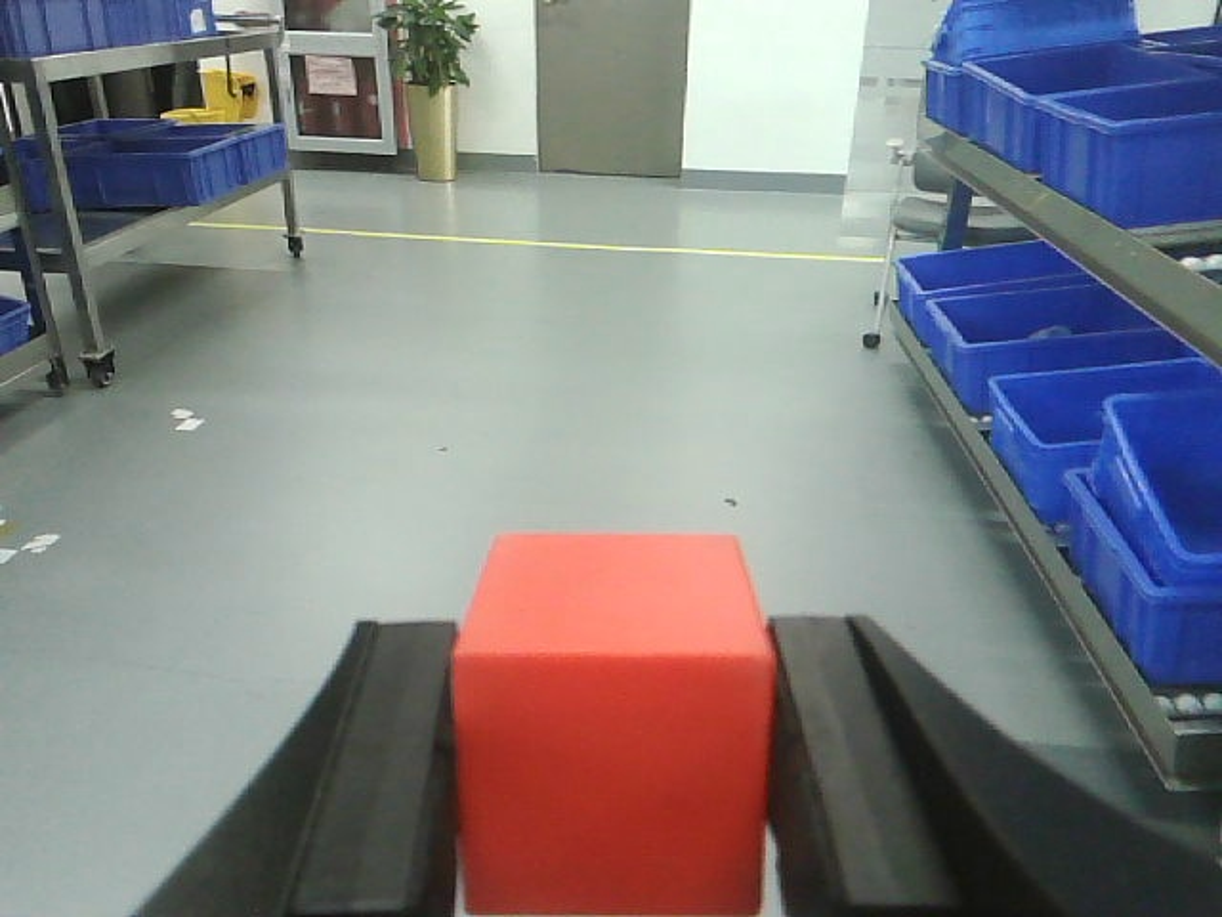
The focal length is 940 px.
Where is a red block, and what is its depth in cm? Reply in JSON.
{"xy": [617, 667], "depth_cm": 9.5}
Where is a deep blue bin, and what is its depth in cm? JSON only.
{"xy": [1054, 419], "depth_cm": 183.5}
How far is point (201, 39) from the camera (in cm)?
325.0
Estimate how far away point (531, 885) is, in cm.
10.1
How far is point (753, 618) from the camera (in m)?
0.10
